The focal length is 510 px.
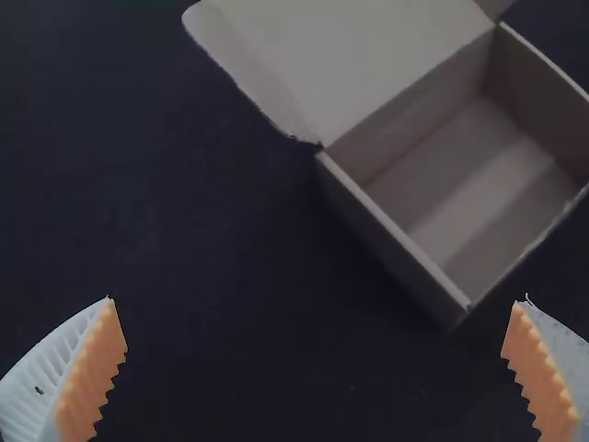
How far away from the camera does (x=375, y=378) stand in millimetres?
337

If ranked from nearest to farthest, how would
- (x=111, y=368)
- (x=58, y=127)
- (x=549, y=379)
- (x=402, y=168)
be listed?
(x=549, y=379) → (x=111, y=368) → (x=402, y=168) → (x=58, y=127)

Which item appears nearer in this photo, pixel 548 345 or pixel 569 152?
pixel 548 345

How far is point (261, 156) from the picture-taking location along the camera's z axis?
16.10 inches

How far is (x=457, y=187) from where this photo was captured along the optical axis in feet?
1.24

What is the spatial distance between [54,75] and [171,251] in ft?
0.95

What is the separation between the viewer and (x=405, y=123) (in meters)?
0.35

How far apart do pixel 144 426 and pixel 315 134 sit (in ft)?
0.81

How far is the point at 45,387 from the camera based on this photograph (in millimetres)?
90

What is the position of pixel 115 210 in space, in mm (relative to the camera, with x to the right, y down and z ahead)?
(-175, -17, 409)

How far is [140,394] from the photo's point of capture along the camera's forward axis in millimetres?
350

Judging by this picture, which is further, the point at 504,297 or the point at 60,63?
the point at 60,63

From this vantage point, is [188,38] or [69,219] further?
[188,38]

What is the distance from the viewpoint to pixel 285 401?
338 mm

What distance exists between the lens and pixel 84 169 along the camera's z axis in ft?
1.41

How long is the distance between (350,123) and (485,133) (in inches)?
5.91

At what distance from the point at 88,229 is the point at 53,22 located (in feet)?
1.10

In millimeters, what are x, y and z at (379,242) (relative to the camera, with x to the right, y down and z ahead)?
(39, 8, 320)

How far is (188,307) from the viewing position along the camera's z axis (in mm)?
371

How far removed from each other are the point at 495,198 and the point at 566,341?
0.28 m

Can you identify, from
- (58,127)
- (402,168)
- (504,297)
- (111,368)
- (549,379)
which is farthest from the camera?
(58,127)

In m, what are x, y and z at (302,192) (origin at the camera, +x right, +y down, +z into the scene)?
(-0.012, -0.029, 0.393)

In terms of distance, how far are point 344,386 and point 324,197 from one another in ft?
0.47
